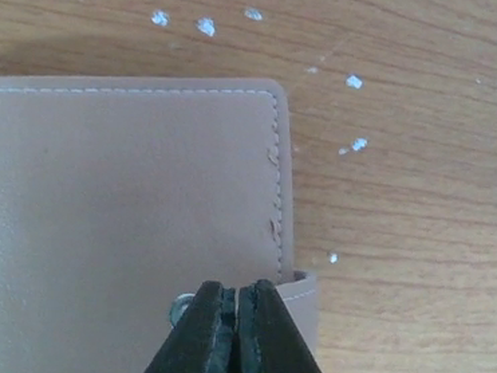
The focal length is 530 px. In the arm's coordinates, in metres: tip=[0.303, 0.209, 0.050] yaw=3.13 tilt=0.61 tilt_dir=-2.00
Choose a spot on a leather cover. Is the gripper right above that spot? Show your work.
Leather cover: at (99, 195)
Where the gripper would land: (216, 277)
Error right in the picture ≈ -0.026 m
Error up in the picture ≈ 0.019 m
Picture right, in the arm's axes = (cos(yaw), sin(yaw)) = (cos(3.13), sin(3.13)) = (-1.000, 0.012)
Picture up, in the arm's axes = (-sin(yaw), cos(yaw)) = (-0.012, -1.000)
Move = error right × picture right + error up × picture up = -0.026 × (-1.000, 0.012) + 0.019 × (-0.012, -1.000) = (0.026, -0.019) m
Goal = tip + move = (0.303, 0.209) + (0.026, -0.019) = (0.329, 0.190) m
Length of the move = √(0.026² + (-0.019)²) = 0.032 m
Lined up (within 0.02 m)? 0.032 ≥ 0.02, so no
